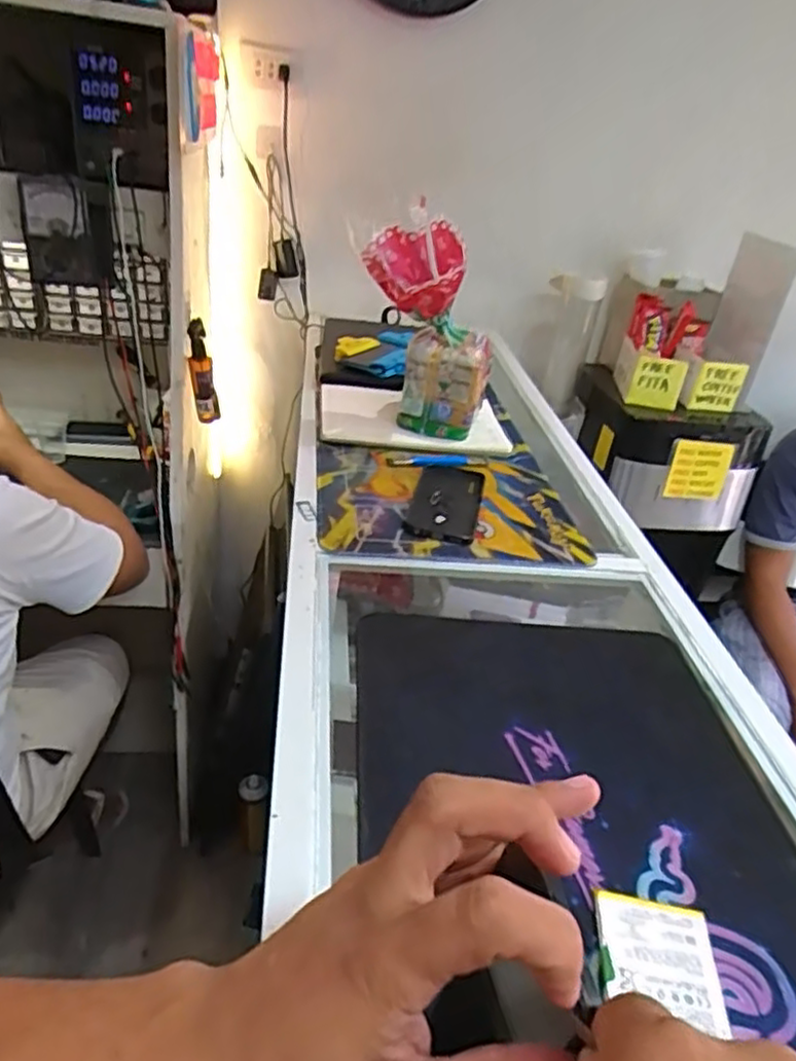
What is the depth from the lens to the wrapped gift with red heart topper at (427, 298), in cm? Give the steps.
Edge pixels: (414, 206), (464, 439)
Actual size parallel to the image plane ≈ 30.2 cm
Apparent size = sqrt((464 - 414)^2 + (439 - 206)^2) = 238 px
Focal length ≈ 720 px
Distance = focal length * actual size / apparent size = 720 * 30.2 / 238 = 91.4 cm
